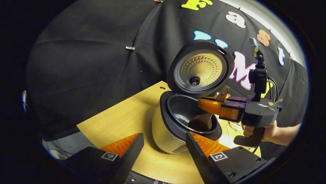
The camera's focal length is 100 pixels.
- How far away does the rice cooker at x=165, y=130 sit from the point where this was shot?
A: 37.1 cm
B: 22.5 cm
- B
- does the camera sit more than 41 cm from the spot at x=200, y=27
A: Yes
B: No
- A
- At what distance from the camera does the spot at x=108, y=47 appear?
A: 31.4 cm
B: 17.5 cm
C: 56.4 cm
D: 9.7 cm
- C
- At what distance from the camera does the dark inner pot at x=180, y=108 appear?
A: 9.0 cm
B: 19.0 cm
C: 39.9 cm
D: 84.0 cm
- C
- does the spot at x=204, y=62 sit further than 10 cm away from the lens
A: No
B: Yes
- B
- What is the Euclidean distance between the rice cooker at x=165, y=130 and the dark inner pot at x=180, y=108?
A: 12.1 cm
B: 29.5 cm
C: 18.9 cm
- C
